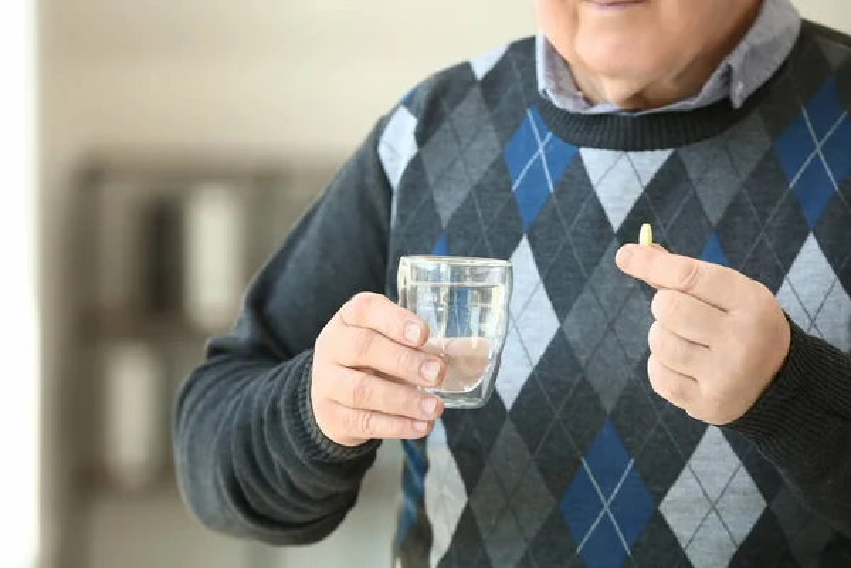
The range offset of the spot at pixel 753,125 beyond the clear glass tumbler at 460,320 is 0.16 metres.
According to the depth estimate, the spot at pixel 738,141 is 1.21 metres from the camera.
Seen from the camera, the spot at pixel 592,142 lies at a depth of 1.23 metres.
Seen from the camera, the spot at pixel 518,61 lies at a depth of 1.31 metres.
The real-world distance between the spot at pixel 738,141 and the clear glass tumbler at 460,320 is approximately 0.29 metres.
